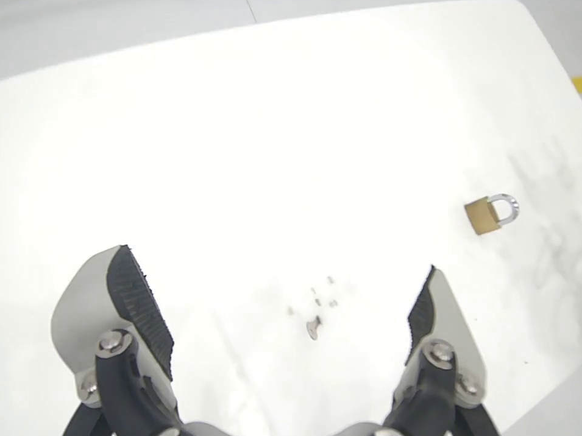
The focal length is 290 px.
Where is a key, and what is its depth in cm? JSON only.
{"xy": [314, 329], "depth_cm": 30.9}
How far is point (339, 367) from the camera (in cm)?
30.9
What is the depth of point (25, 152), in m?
0.276
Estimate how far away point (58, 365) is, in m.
0.254
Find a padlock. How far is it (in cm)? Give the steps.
Location: (488, 213)
Opposite edges: (487, 196), (499, 228)
Size in pixels = √((499 − 487)² + (228 − 196)²) = 34 px
True size ≈ 4.2 cm
Depth = focal length × true size ÷ size in pixels = 290 × 4.2 ÷ 34 = 35.8 cm
